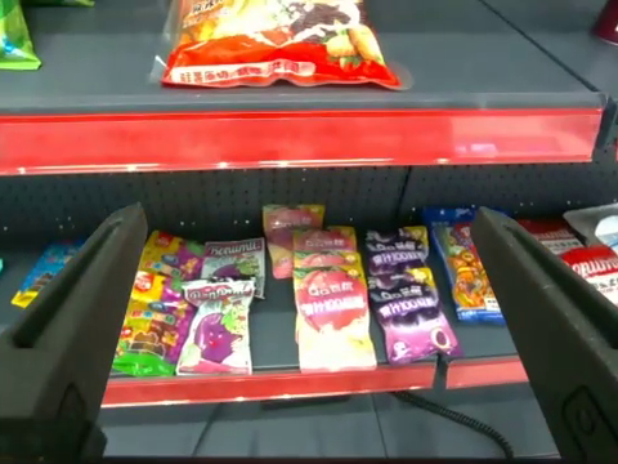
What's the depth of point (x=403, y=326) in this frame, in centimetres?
approx. 65.6 cm
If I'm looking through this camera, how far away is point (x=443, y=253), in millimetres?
approx. 740 mm
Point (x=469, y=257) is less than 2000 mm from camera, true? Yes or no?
yes
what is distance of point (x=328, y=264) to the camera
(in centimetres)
approx. 70.1 cm
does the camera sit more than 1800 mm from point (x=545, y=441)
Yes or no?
no
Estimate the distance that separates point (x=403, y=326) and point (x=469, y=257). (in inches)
approx. 7.1 in
